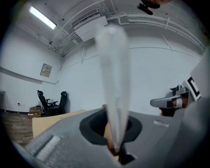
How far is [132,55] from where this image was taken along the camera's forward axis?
33.51 inches

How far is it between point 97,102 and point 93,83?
16.21 inches

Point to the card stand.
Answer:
(112,79)

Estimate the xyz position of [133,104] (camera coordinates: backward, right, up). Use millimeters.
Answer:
(-695, 426, -325)

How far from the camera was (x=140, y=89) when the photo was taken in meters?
0.703

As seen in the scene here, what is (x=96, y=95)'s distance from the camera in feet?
3.130

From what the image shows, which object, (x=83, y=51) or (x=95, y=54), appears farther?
(x=83, y=51)

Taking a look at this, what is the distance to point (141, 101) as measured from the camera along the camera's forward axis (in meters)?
0.660

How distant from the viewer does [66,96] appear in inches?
47.41

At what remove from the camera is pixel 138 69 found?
30.41 inches

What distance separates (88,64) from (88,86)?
59.2 cm

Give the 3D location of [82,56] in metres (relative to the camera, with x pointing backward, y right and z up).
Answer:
(-1.348, -0.780, 0.841)

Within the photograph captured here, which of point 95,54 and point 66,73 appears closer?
point 95,54

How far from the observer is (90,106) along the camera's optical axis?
951mm

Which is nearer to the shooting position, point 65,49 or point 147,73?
point 147,73

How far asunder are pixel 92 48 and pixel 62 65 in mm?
1941

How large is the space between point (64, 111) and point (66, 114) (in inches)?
34.14

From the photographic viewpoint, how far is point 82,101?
3.499ft
